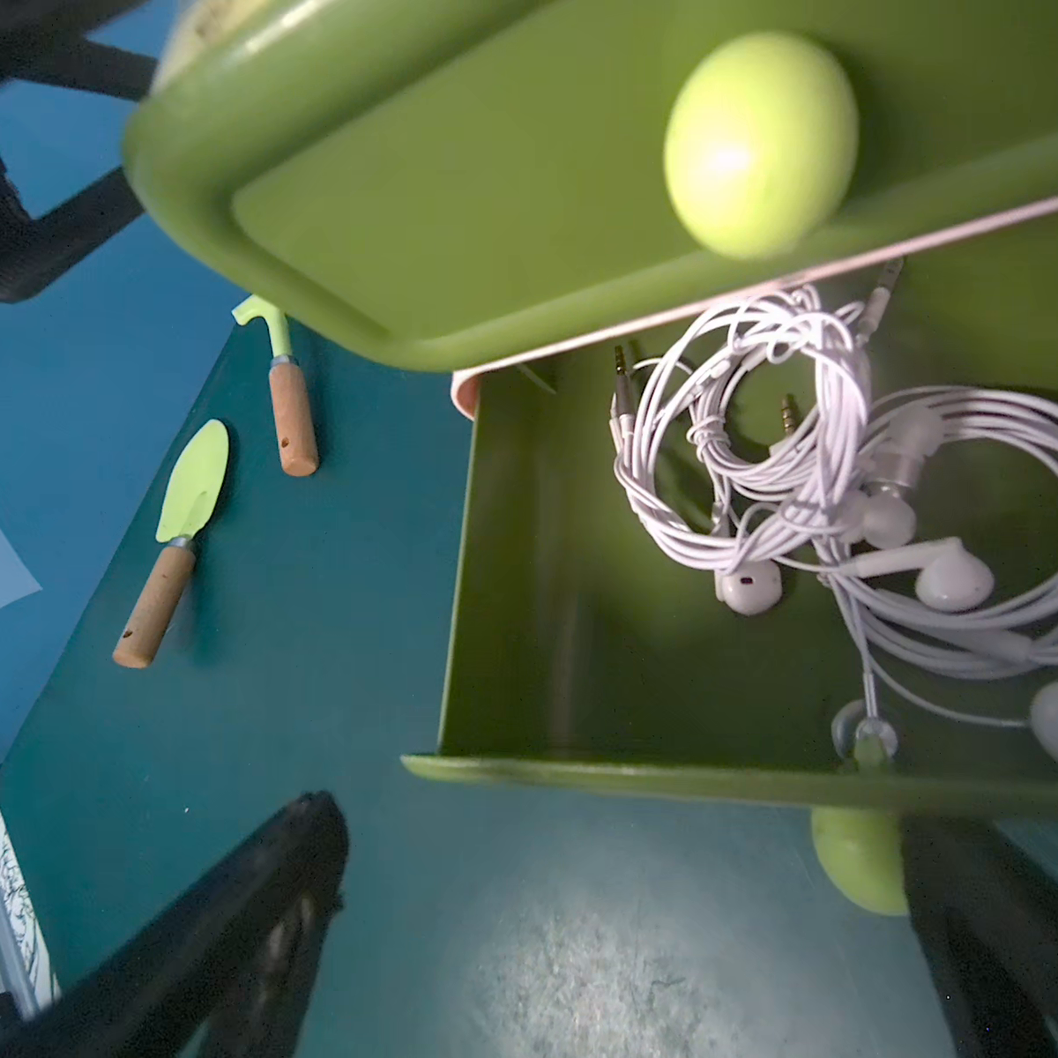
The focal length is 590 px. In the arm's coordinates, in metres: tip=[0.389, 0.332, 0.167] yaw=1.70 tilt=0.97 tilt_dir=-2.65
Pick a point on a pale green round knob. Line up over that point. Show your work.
Pale green round knob: at (760, 137)
Spot straight below the gripper: (792, 812)
Offset right in the picture ≈ 0.043 m, ignoring height (the point only appears left of the landing spot because of the viewpoint)
Offset up in the picture ≈ 0.072 m
Picture right, in the arm's axes = (cos(yaw), sin(yaw)) = (cos(1.70), sin(1.70)) = (-0.129, 0.992)
Picture up, in the arm's axes = (-sin(yaw), cos(yaw)) = (-0.992, -0.129)
Move = offset right × picture right + offset up × picture up = 0.043 × (-0.129, 0.992) + 0.072 × (-0.992, -0.129) = (-0.077, 0.033) m
Target = tip + move = (0.389, 0.332) + (-0.077, 0.033) = (0.312, 0.365) m
Length of the move = √((-0.077)² + 0.033²) = 0.084 m
Lined up already (within 0.02 m)? 0.084 ≥ 0.02, so no
